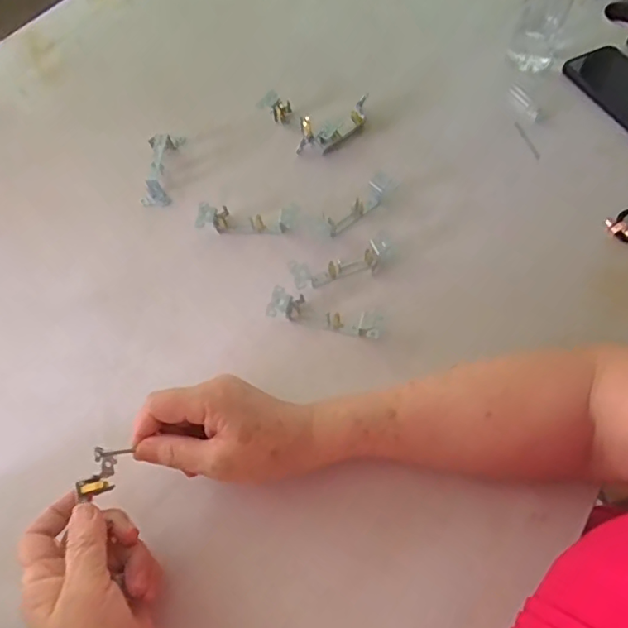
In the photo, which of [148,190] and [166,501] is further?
[148,190]

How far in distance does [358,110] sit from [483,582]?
19.26 inches

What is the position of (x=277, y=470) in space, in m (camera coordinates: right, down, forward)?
(-0.026, 0.114, 0.369)

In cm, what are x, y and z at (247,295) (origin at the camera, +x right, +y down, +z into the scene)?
(-6.6, -1.8, 50.4)

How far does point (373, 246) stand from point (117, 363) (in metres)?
0.265

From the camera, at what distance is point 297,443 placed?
36.5cm

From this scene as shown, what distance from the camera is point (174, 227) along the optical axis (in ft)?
1.795

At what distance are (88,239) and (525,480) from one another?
484mm

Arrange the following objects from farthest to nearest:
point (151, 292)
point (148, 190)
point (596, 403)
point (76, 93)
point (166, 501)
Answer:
point (76, 93) > point (148, 190) > point (151, 292) > point (166, 501) > point (596, 403)

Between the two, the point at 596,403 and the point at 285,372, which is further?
the point at 285,372

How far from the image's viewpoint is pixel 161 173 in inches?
22.63

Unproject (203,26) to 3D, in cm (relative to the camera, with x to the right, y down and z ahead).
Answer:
(-16.0, -41.9, 74.0)

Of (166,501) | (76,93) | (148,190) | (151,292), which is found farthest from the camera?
(76,93)

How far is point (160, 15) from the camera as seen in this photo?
2.461 feet

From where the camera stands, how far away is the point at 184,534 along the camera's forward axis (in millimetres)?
390

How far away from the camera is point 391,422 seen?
0.370 metres

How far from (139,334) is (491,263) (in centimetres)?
35.9

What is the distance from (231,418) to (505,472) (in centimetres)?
21.4

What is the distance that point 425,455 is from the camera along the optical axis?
389 millimetres

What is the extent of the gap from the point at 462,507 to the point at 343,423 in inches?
4.71

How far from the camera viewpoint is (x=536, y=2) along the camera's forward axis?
1.920ft

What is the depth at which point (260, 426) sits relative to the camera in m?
0.360

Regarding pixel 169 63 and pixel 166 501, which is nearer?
pixel 166 501
